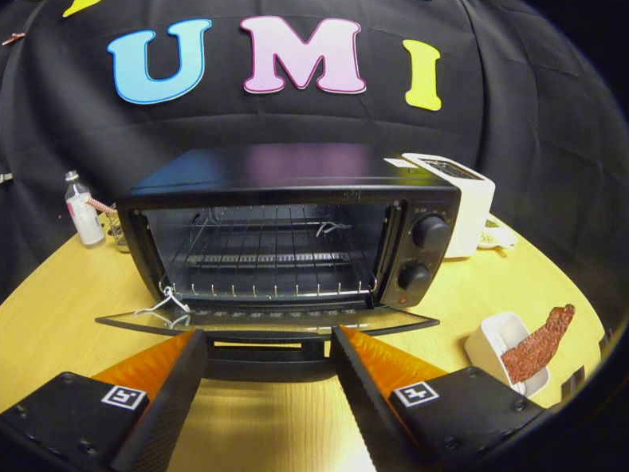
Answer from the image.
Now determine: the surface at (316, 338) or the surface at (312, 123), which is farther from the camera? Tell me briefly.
The surface at (312, 123).

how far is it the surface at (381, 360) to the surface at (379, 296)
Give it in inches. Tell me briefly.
Around 7.9 inches, point to point.

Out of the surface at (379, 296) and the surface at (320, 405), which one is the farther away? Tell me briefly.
The surface at (379, 296).

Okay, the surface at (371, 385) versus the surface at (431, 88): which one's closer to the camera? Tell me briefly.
The surface at (371, 385), I think.

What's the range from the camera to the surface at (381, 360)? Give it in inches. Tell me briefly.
The depth is 4.2 inches.

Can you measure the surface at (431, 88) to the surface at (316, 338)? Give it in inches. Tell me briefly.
Around 38.5 inches, point to point.

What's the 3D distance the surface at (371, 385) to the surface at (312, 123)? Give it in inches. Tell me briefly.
approx 30.5 inches

